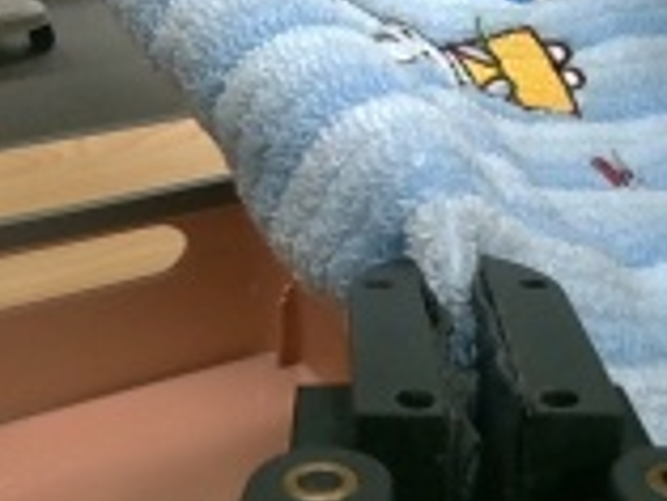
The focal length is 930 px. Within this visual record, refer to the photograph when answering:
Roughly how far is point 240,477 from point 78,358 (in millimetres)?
78

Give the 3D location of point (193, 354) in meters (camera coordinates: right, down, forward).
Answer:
(-0.058, 0.043, 0.380)

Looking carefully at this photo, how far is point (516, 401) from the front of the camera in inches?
3.09

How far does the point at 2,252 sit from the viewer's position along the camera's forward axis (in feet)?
1.07

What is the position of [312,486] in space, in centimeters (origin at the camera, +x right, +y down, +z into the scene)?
(-0.2, 1.8, 6.9)

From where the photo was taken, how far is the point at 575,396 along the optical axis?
78mm

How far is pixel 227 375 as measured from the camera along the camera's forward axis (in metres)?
0.39

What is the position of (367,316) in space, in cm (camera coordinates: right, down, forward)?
(0.3, 0.7, 9.2)

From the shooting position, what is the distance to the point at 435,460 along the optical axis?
3.01 inches

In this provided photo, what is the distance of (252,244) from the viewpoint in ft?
1.20

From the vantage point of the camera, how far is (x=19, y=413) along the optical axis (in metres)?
0.36

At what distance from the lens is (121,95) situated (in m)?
1.78

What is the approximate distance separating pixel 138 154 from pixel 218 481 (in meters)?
0.25

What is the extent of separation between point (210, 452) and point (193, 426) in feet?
0.05

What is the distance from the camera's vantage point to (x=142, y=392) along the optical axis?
374mm
